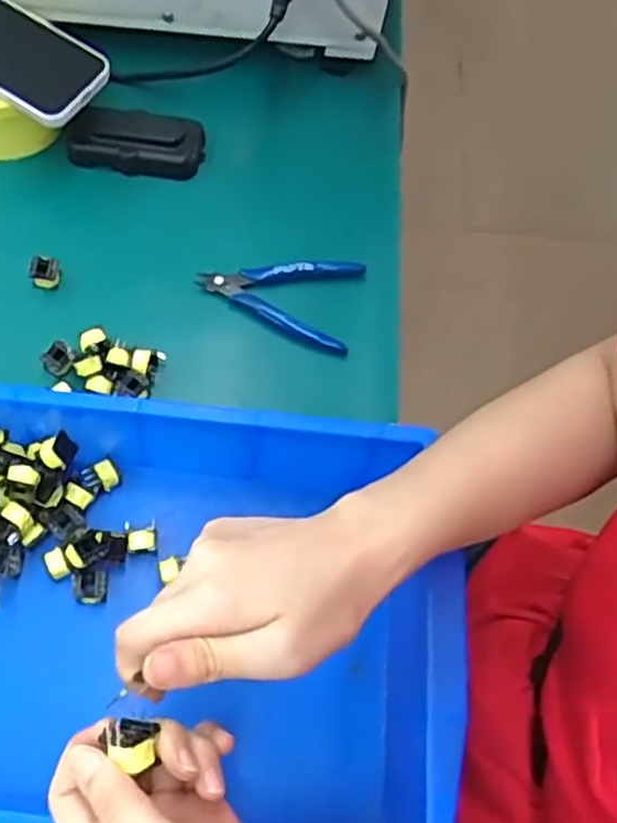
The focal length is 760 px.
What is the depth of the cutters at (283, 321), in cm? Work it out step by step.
Edge pixels: (196, 282), (365, 267)
Physical size ≈ 12.8 cm
Apparent size = √((365 - 196)² + (282 - 267)²) = 170 px
Distance from the camera = focal length × physical size / apparent size = 760 × 12.8 / 170 = 57.2 cm
